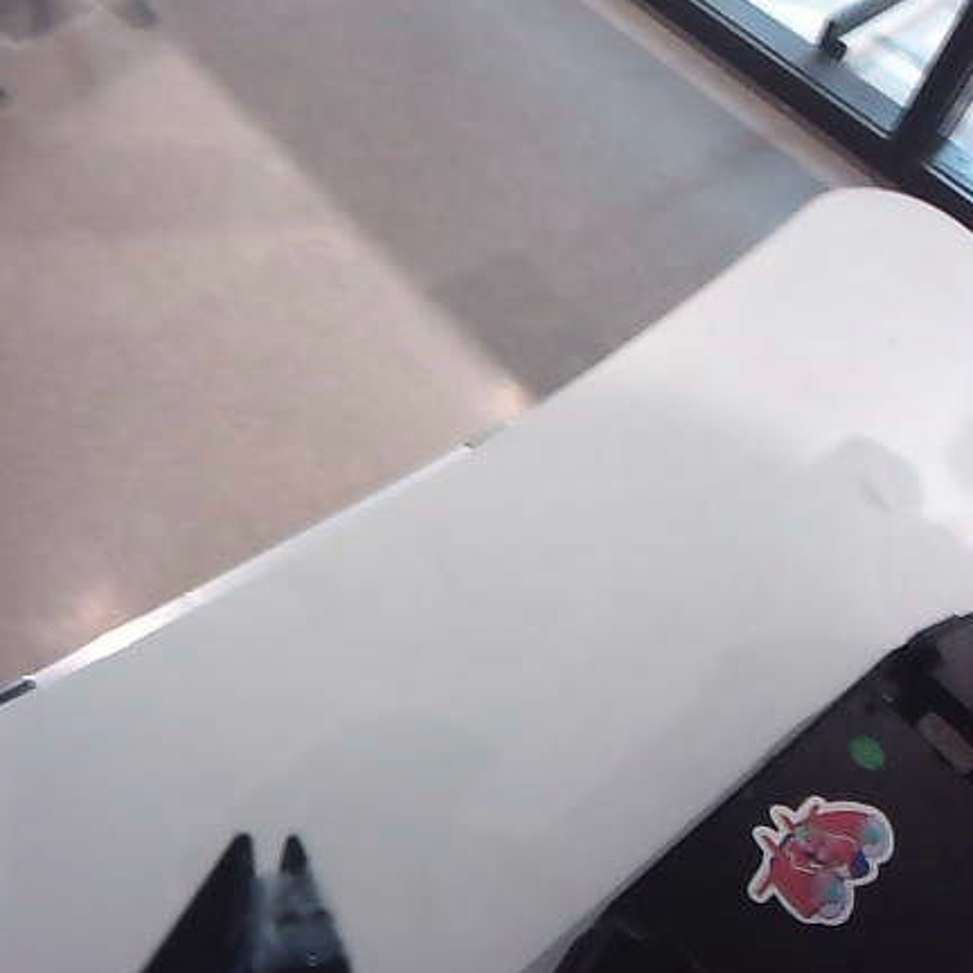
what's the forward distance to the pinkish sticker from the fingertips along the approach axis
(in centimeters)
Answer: 15.2
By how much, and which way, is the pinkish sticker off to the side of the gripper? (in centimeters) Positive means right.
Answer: 14.7
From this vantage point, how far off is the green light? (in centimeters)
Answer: 32.6
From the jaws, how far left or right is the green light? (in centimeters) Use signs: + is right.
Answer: 16.7
